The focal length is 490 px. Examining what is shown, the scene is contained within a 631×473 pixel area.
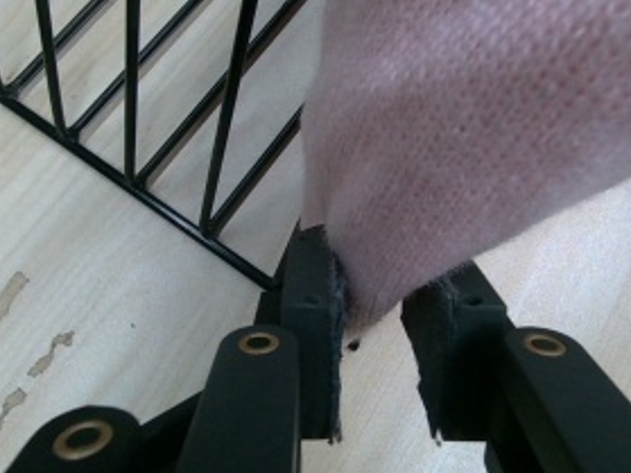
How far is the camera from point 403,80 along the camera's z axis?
0.06m

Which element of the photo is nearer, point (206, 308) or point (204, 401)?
point (204, 401)

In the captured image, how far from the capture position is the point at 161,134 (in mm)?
188

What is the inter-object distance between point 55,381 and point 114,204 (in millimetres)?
64

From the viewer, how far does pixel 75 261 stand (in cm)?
17.6

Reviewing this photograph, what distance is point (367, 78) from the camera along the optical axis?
67 mm

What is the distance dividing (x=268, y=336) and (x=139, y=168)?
0.13 meters

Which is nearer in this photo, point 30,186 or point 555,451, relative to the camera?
point 555,451

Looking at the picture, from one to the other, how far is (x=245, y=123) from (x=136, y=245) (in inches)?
2.41

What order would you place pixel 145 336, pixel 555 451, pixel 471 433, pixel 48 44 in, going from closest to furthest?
pixel 555 451 → pixel 471 433 → pixel 48 44 → pixel 145 336

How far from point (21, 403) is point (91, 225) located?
0.209 ft

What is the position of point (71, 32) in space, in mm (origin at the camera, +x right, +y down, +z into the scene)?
(-97, -81, 196)

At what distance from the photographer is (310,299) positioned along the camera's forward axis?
0.08m

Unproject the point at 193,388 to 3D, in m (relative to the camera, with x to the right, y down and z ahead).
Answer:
(-0.041, 0.051, 0.167)

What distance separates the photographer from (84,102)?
19.1 centimetres

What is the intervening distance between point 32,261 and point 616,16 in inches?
7.33

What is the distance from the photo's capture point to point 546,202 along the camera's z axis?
6.0 cm

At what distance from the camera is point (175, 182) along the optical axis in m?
0.18

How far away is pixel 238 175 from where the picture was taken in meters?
0.18

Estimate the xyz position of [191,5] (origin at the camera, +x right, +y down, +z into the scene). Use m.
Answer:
(-0.050, -0.094, 0.200)

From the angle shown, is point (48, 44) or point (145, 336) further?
point (145, 336)

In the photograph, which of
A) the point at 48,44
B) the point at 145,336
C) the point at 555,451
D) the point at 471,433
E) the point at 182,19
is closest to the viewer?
the point at 555,451
